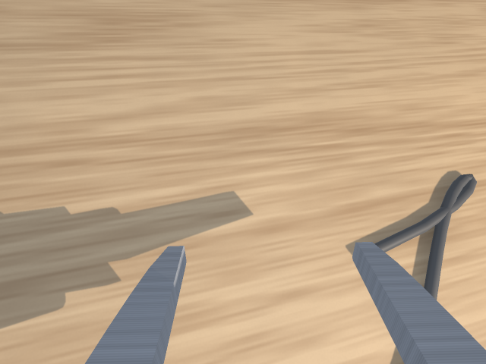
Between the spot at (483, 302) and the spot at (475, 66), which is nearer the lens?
the spot at (483, 302)
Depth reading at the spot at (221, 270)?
0.12 m
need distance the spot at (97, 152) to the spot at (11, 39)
0.09 m
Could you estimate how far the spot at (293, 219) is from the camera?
0.14 m
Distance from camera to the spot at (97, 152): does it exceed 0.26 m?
no
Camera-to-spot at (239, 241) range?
0.13 m
